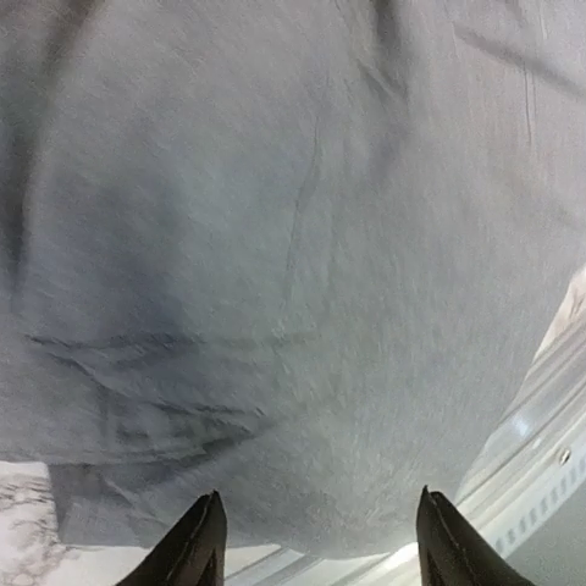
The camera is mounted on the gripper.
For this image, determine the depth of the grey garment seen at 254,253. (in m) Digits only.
0.149

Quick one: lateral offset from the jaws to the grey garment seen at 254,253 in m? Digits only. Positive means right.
-0.024

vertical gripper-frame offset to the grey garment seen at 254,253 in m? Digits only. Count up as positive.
0.041

